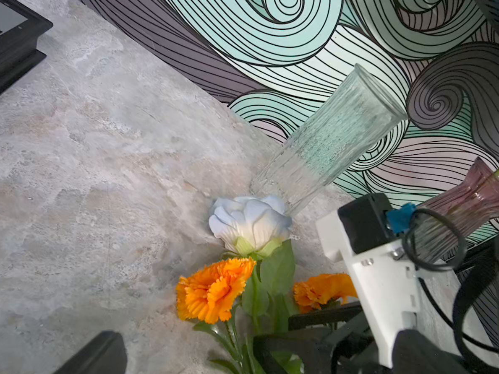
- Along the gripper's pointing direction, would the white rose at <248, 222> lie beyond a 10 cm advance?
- Yes.
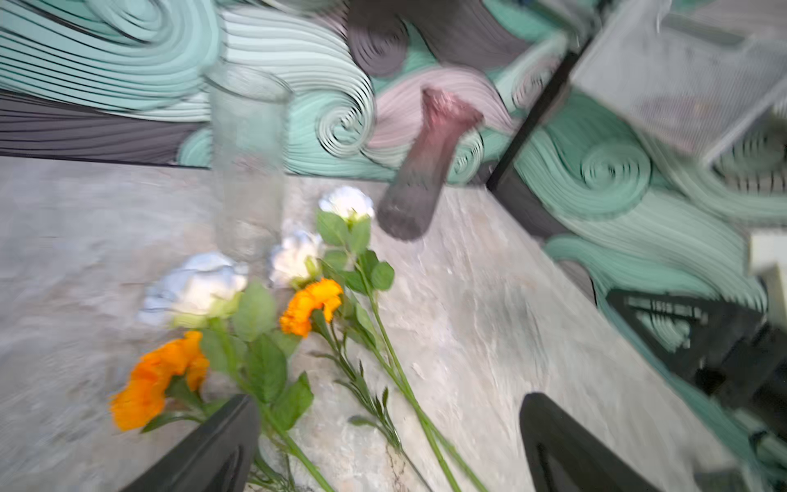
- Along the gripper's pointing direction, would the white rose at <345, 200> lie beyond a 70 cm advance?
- No.
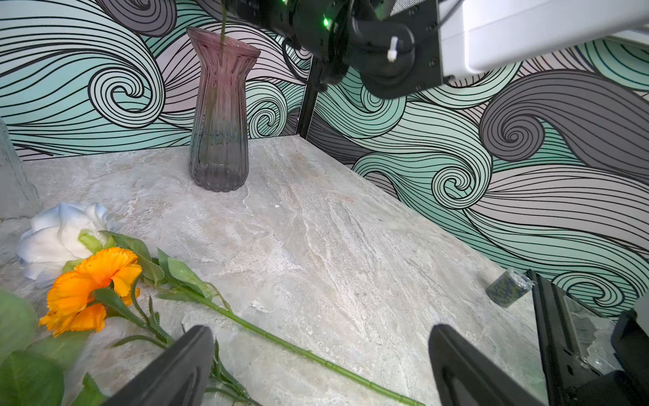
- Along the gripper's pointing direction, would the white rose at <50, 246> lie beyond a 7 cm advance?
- Yes.
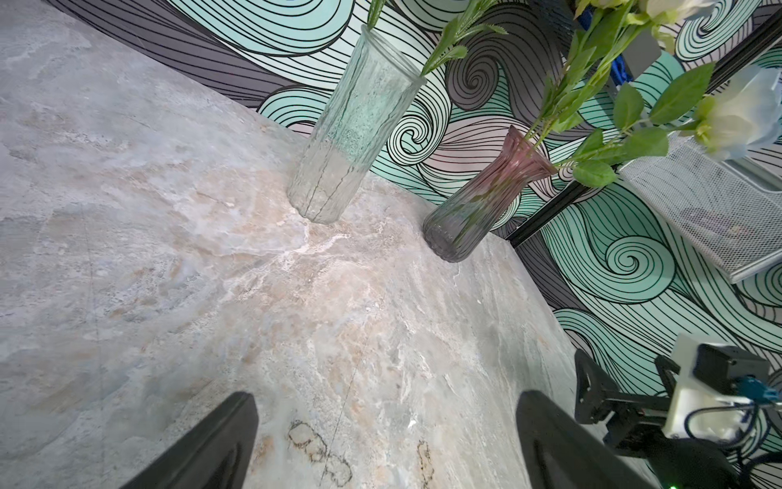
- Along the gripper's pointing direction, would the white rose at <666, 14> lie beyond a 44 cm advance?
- No.
